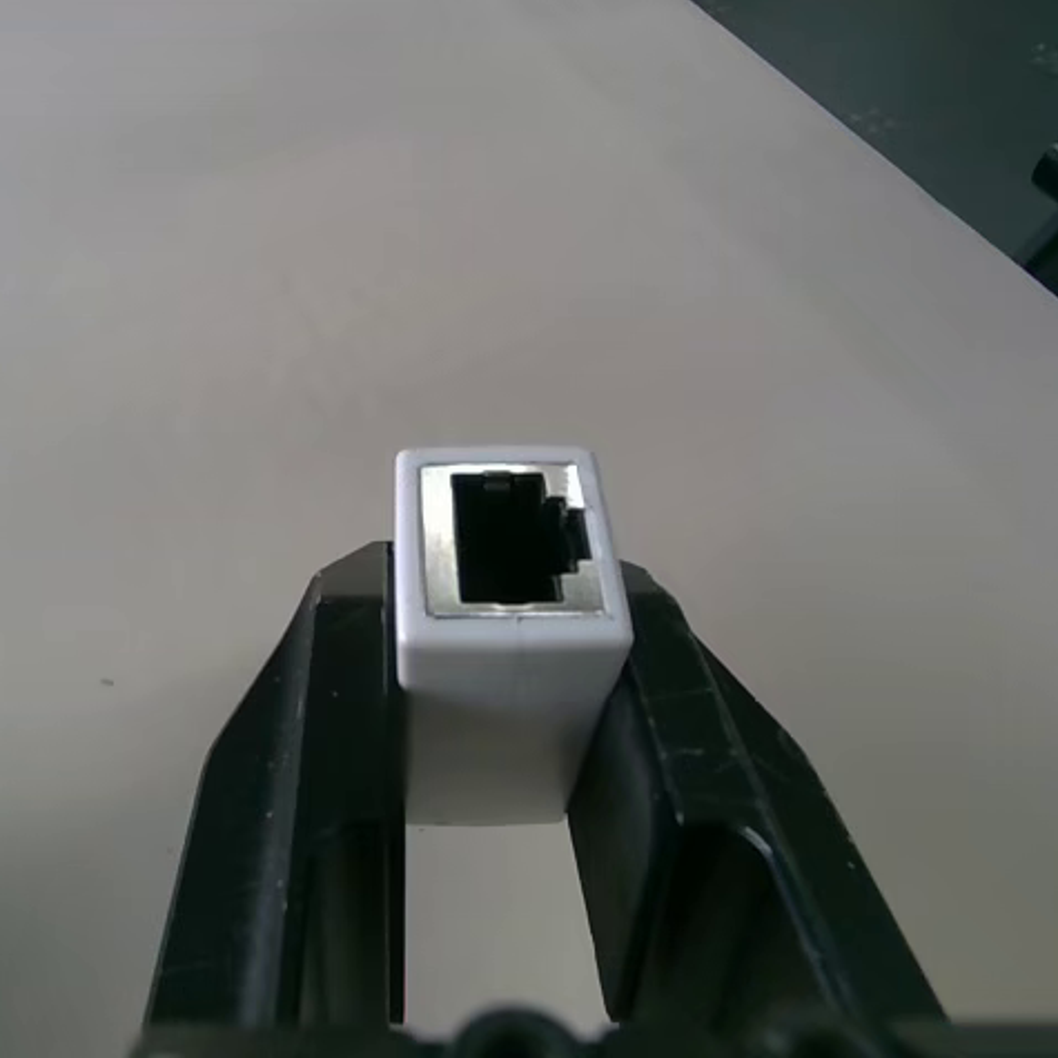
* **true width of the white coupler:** 1.8 cm
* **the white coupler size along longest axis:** 3.5 cm
